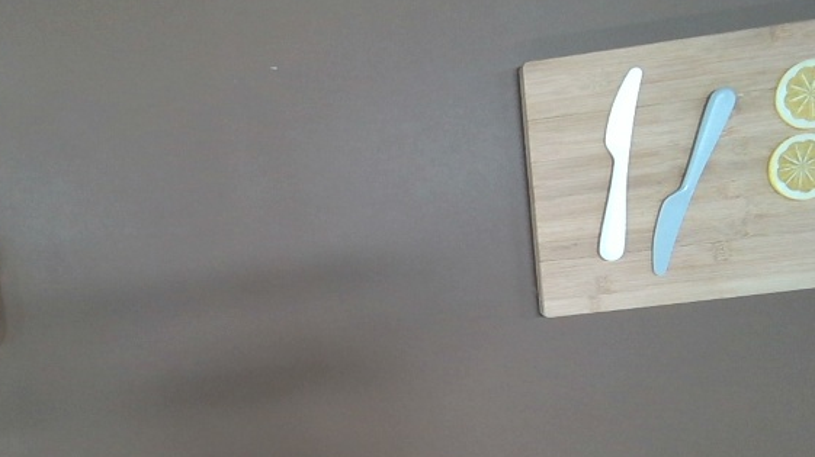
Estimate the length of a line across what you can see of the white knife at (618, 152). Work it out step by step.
Physical size ≈ 16.9 cm
Endpoints: (608, 260), (626, 74)
Size in pixels = sqrt((626 - 608)^2 + (260 - 74)^2) = 187 px
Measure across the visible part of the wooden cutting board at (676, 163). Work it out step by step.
Physical size ≈ 23.8 cm
Endpoints: (663, 43), (692, 301)
Size in pixels = sqrt((692 - 663)^2 + (301 - 43)^2) = 260 px
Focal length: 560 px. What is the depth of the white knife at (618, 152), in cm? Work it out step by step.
Depth = focal length * physical size / size in pixels = 560 * 16.9 / 187 = 50.6 cm
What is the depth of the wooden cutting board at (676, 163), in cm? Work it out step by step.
Depth = focal length * physical size / size in pixels = 560 * 23.8 / 260 = 51.3 cm
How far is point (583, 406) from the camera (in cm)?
56.5
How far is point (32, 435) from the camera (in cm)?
60.9
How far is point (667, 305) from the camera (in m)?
0.544
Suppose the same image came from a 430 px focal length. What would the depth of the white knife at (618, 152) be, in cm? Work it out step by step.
Depth = focal length * physical size / size in pixels = 430 * 16.9 / 187 = 38.9 cm
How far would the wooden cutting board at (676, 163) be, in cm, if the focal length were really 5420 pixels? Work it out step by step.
Depth = focal length * physical size / size in pixels = 5420 * 23.8 / 260 = 496.1 cm
